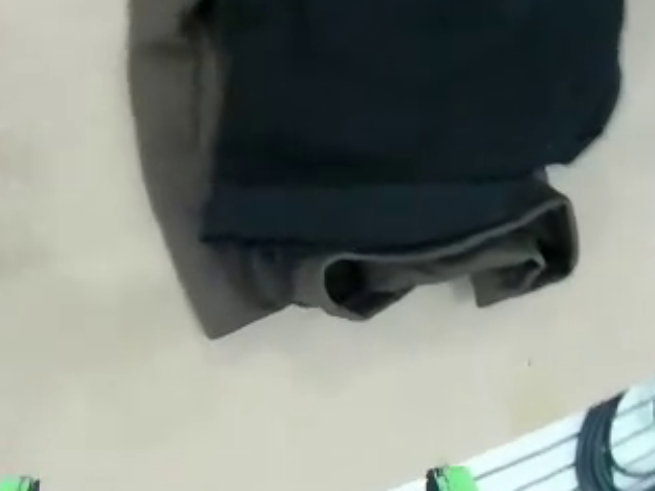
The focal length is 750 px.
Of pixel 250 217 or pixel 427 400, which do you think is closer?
pixel 250 217

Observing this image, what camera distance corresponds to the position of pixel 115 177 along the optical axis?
0.428m

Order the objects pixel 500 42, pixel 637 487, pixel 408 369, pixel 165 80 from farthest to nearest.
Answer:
pixel 637 487 > pixel 408 369 > pixel 165 80 > pixel 500 42

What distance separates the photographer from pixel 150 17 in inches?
16.08

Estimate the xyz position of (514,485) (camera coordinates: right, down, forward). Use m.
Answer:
(0.184, 0.227, 0.684)

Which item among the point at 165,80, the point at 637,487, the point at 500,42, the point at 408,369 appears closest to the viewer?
the point at 500,42

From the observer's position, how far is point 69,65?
16.35 inches

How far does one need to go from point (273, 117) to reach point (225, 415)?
0.189 metres

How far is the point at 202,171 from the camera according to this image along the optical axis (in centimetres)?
42.8

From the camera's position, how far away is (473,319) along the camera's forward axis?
0.495 metres

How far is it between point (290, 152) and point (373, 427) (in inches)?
7.81

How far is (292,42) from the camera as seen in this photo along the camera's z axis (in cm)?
38.0

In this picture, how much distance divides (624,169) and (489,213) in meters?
0.178

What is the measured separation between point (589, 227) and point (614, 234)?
0.077 ft

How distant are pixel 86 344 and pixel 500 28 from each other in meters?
0.297

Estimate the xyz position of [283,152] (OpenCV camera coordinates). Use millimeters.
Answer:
(-22, -48, 390)

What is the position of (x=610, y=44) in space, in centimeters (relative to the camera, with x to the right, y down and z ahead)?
(15.8, -10.9, 38.7)

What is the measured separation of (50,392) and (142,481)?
82 millimetres

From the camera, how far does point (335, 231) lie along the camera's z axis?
382 millimetres

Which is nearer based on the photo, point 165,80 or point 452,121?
point 452,121

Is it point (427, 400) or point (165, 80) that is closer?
point (165, 80)

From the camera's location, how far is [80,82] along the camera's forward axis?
16.45 inches

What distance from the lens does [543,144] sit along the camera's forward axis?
1.289ft
